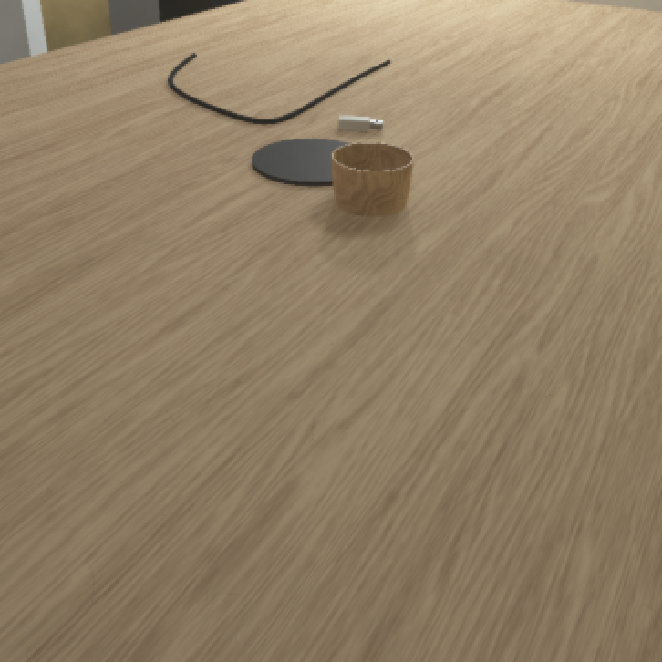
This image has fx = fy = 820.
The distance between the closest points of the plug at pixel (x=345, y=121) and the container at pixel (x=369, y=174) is 127 millimetres.
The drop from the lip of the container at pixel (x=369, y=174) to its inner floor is 32 millimetres.
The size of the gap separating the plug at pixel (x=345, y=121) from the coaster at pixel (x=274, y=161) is 36 millimetres.
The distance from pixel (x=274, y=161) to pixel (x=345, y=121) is 108 millimetres.
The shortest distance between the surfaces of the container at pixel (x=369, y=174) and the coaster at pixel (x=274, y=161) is 11 millimetres.
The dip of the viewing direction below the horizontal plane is 33°.
